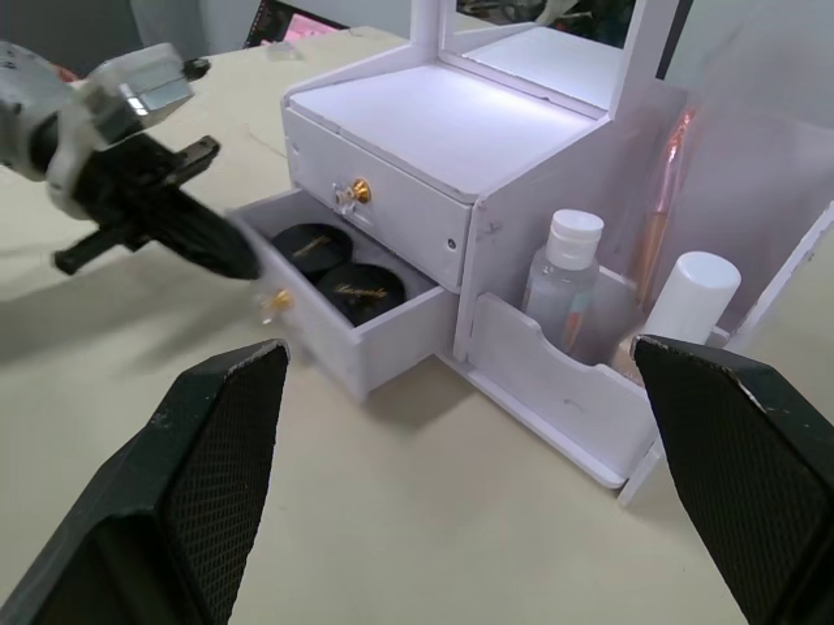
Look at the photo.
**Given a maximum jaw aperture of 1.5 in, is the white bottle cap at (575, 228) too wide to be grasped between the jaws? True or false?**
False.

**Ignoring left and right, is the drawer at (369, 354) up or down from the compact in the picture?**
Down.

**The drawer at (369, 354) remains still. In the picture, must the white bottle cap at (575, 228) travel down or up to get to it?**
Down.

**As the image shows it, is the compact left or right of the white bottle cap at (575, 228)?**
Left.

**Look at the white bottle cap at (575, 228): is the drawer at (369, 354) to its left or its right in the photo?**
Left.

